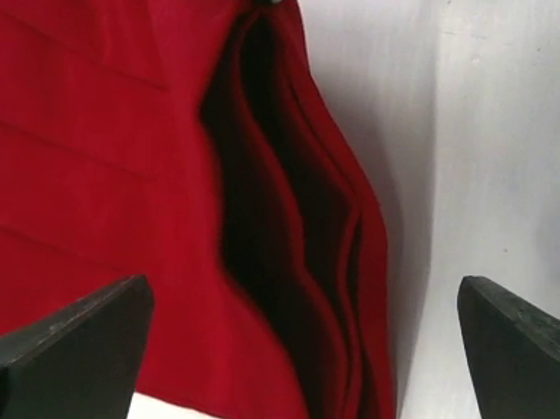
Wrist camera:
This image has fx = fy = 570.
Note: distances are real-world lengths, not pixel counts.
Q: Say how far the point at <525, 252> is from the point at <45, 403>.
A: 5.6 inches
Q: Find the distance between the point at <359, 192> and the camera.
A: 7.8 inches
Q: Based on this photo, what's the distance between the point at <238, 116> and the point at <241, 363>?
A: 4.2 inches
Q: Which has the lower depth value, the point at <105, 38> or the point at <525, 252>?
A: the point at <525, 252>
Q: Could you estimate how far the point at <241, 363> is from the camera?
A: 9.1 inches
